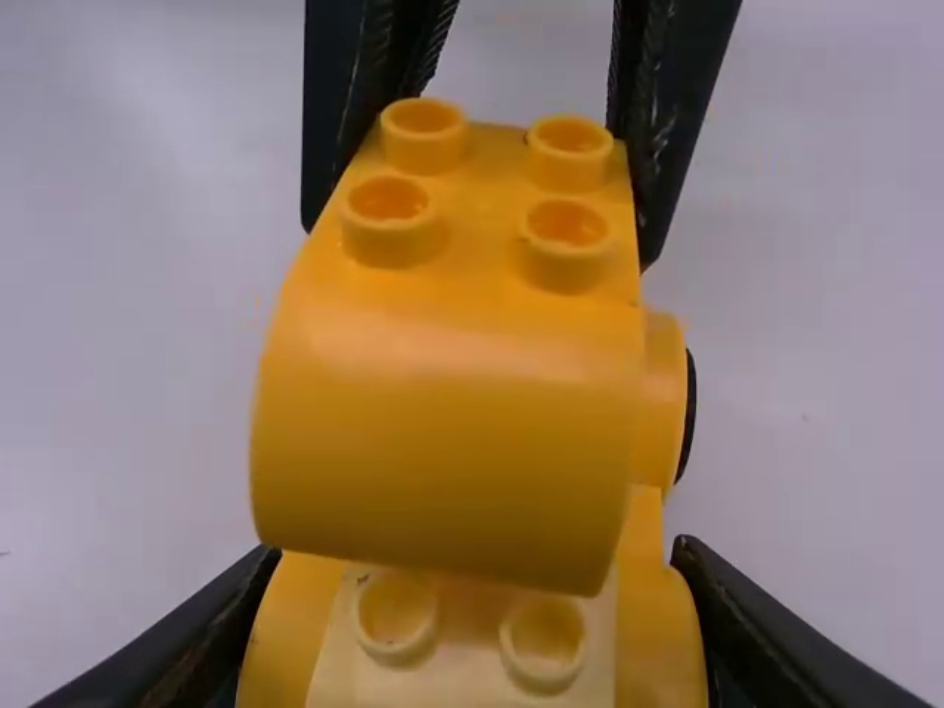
Give the depth of the rounded block at (444, 415) relative to the camera.
A. 50 millimeters
B. 74 millimeters
C. 34 millimeters
D. 23 millimeters

A

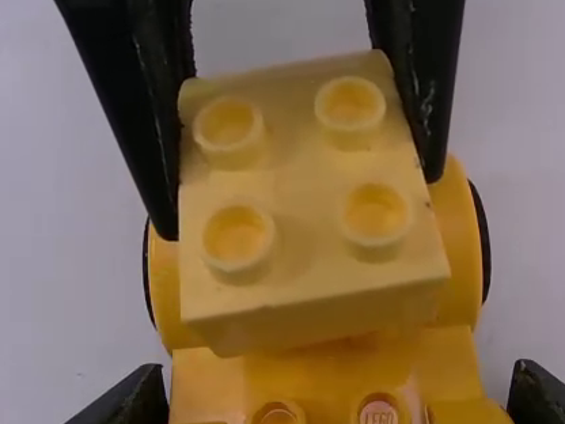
Give the depth of the pale block at (308, 193) relative to the camera.
A. 74 millimeters
B. 152 millimeters

A

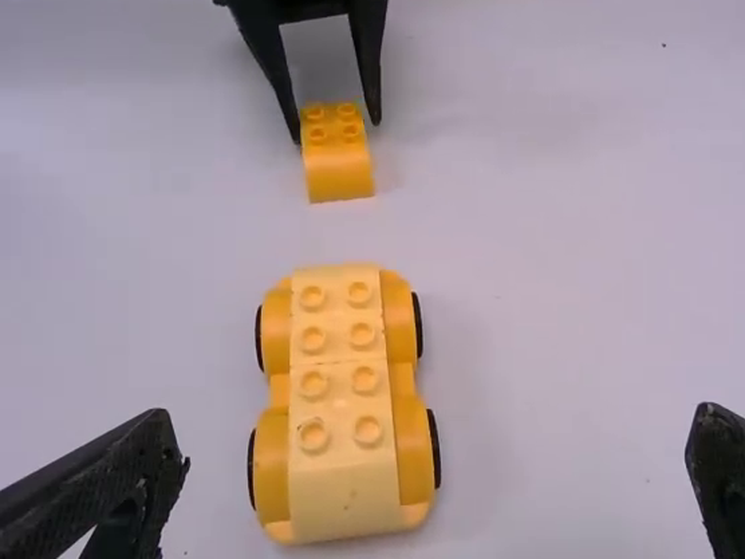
Give the depth of the yellow block at (336, 157) relative to the camera.
A. 138 millimeters
B. 42 millimeters
C. 76 millimeters
D. 249 millimeters

D

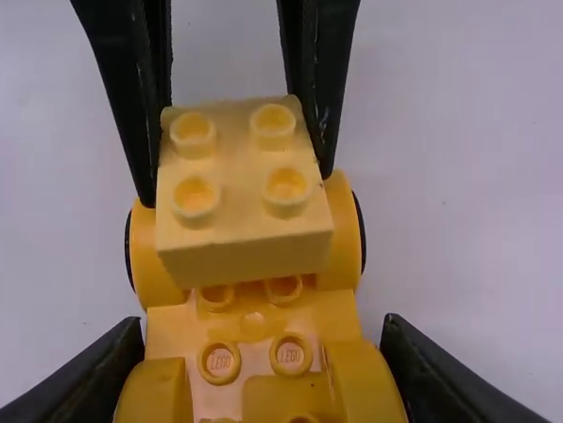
Give the depth of the thin black tyre at (362, 230) relative to the camera.
A. 54 millimeters
B. 30 millimeters
C. 96 millimeters
D. 17 millimeters

C

